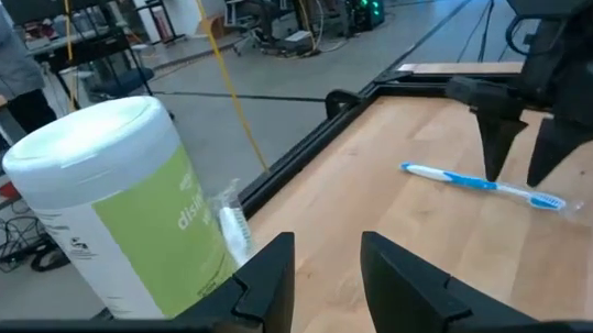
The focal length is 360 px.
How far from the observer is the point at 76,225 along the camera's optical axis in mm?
215

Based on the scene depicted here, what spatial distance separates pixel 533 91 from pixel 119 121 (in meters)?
0.342

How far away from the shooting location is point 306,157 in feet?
1.809

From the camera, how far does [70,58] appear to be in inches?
87.21

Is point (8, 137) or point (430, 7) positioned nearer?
point (8, 137)

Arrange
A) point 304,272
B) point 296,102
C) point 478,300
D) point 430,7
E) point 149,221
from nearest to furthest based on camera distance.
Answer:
point 478,300 → point 149,221 → point 304,272 → point 296,102 → point 430,7

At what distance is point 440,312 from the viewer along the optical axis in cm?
6.0

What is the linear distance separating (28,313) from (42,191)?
197.3 centimetres

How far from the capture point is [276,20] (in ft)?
16.421

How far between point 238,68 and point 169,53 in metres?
1.861

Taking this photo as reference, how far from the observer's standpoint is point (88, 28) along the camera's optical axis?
2.361 metres

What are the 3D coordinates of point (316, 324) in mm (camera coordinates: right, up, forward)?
(18, -141, 310)

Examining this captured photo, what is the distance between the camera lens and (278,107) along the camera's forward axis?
125.26 inches

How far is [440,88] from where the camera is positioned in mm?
636

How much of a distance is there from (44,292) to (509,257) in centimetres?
214.0

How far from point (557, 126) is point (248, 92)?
3.480 m

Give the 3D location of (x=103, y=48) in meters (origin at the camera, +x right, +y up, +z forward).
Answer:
(-1.280, 0.781, 2.371)

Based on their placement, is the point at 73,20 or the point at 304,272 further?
the point at 73,20

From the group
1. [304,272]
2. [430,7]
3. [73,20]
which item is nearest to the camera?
[304,272]

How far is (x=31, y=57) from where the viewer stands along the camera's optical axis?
214.9cm

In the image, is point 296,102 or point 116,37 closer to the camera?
point 116,37

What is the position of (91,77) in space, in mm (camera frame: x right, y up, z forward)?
(-1823, 793, 3167)

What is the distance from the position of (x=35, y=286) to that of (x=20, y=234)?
49.0cm
